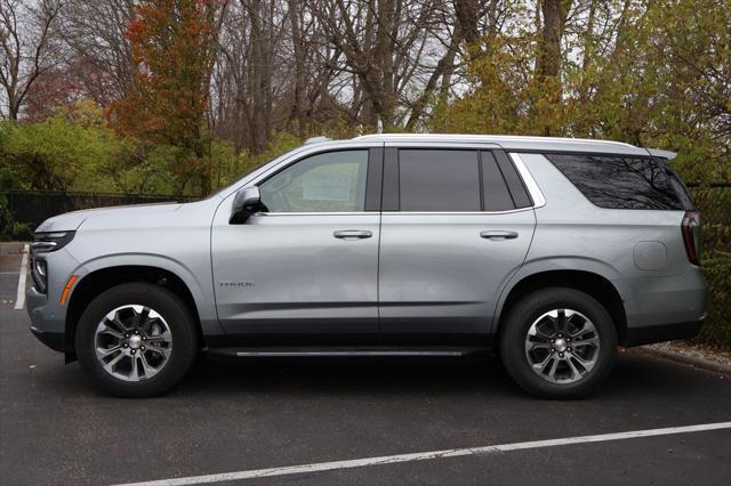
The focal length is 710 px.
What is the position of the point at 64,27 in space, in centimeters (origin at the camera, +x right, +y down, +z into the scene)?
(-1299, -929, 3072)

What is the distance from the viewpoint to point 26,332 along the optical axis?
7727mm

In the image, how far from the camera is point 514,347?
5.14m

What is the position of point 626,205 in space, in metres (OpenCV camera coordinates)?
(1.94, -0.28, 5.29)

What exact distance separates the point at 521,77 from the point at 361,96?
22.0 meters

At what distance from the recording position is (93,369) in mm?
5078

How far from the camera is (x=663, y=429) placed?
465cm

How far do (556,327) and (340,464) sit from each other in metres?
2.01

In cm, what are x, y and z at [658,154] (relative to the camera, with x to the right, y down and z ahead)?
(222, -67, 541)

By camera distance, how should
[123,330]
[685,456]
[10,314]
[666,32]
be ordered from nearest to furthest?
1. [685,456]
2. [123,330]
3. [666,32]
4. [10,314]

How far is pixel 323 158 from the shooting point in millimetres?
5301

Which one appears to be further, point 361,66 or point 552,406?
point 361,66

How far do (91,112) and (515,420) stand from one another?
38652 millimetres

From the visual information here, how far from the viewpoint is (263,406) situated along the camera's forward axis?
16.6ft

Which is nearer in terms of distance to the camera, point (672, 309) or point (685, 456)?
point (685, 456)

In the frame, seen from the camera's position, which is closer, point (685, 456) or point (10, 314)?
point (685, 456)

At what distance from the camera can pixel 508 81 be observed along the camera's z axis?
29.9ft

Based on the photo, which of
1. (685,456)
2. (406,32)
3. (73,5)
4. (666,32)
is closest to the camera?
(685,456)

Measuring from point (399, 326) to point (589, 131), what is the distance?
451cm

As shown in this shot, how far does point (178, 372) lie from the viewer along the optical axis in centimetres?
511

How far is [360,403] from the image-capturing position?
5156 millimetres

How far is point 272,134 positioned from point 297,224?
21344 mm

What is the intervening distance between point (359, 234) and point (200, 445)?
177 cm
